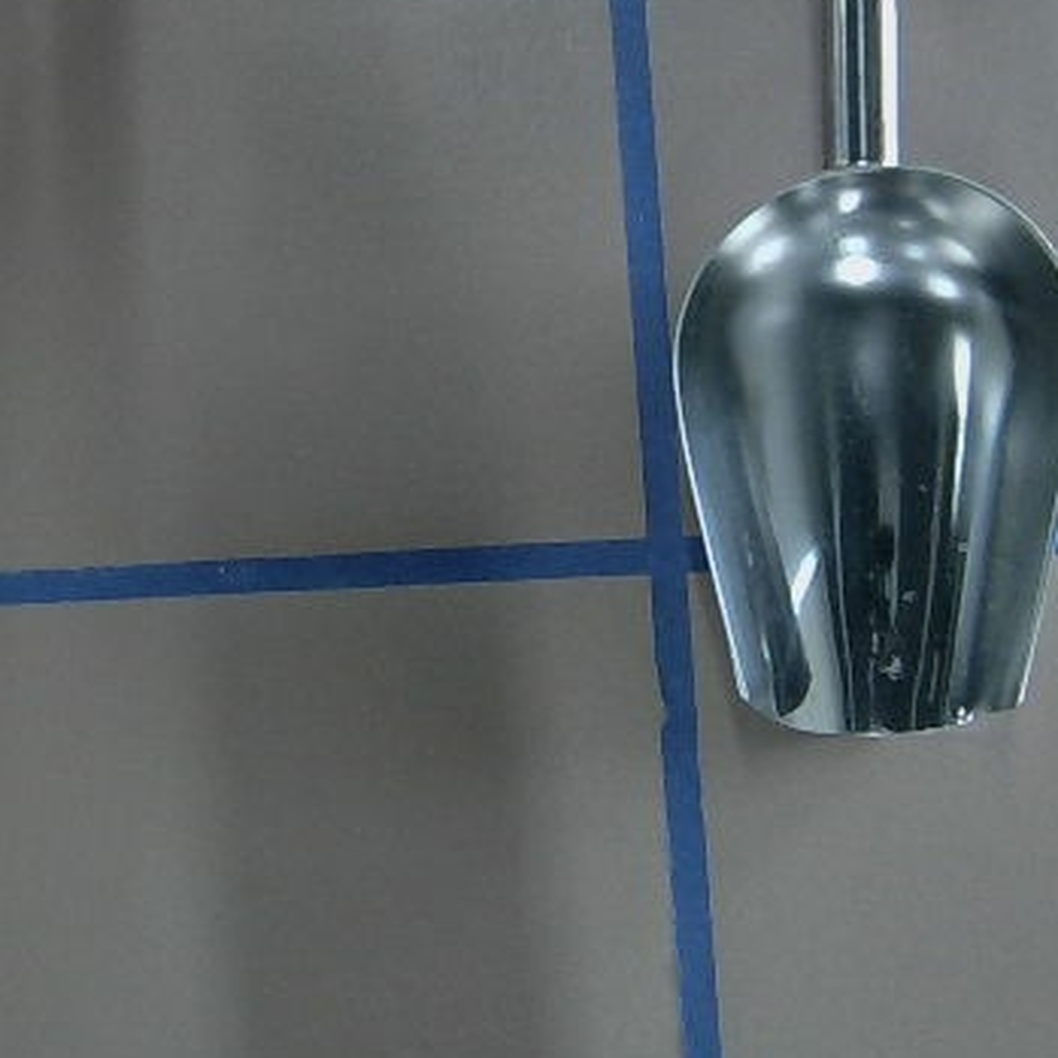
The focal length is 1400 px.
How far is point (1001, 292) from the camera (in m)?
0.341
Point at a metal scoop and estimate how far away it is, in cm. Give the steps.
Position in the image: (880, 328)
Edge pixels: (710, 259), (1056, 259)
Apparent size = 1056 − 710 = 346 px
True size ≈ 8.1 cm
Distance from the camera = focal length × true size / apparent size = 1400 × 8.1 / 346 = 32.8 cm
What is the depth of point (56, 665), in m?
0.412
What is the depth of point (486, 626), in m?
0.394
